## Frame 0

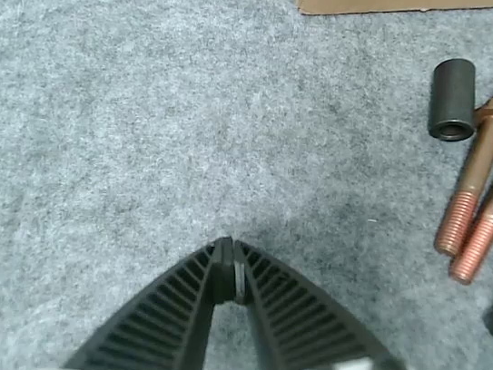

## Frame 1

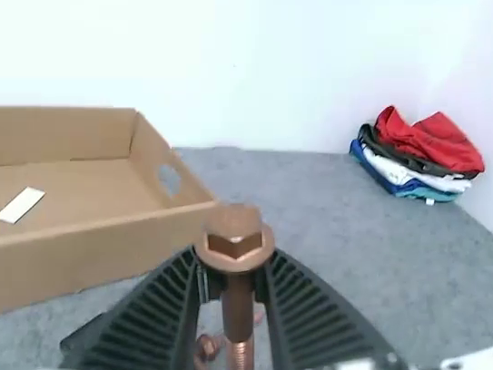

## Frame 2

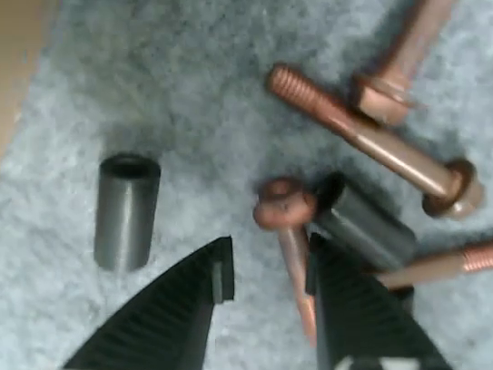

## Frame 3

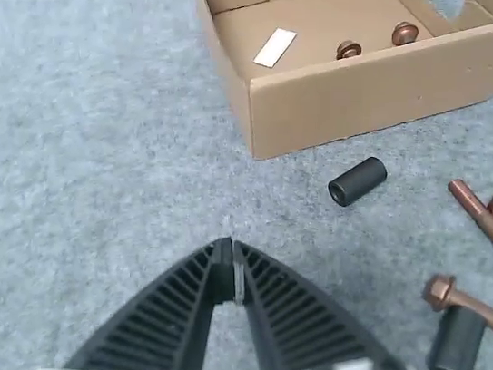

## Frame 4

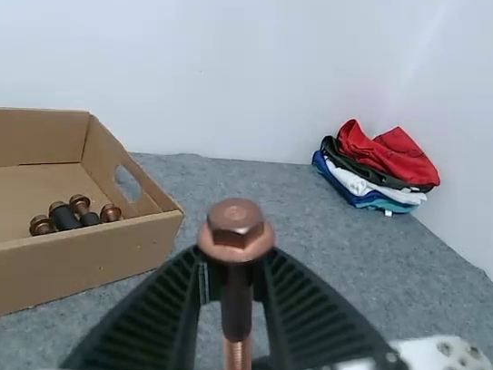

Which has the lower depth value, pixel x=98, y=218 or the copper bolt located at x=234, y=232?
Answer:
copper bolt located at x=234, y=232
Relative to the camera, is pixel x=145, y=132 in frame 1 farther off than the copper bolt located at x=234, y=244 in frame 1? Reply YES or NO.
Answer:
YES.
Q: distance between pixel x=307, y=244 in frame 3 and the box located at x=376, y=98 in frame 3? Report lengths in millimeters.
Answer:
105
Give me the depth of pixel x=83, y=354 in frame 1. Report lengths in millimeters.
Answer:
83
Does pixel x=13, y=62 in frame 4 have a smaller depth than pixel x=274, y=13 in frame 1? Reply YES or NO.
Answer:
YES.
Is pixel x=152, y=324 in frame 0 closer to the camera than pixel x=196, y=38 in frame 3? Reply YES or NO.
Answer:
YES.
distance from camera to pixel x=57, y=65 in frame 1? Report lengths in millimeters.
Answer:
459
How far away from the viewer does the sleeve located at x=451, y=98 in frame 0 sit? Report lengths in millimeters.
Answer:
178
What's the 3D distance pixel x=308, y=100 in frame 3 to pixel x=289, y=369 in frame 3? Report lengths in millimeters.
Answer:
190
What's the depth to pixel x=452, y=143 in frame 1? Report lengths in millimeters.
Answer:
696
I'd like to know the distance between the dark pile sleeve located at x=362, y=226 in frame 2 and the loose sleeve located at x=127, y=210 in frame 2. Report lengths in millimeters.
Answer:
72
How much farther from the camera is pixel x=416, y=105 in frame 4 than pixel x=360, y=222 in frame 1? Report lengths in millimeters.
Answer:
188
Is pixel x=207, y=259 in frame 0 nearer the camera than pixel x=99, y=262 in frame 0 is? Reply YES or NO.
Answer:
YES.
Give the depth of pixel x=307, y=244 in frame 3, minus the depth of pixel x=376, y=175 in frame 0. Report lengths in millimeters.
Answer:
63
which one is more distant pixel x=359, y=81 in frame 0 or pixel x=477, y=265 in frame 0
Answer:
pixel x=359, y=81 in frame 0
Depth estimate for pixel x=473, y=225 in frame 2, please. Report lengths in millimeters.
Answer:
146
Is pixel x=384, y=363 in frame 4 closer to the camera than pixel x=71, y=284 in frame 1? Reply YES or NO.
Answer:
YES.
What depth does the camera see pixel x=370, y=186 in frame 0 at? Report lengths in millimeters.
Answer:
179
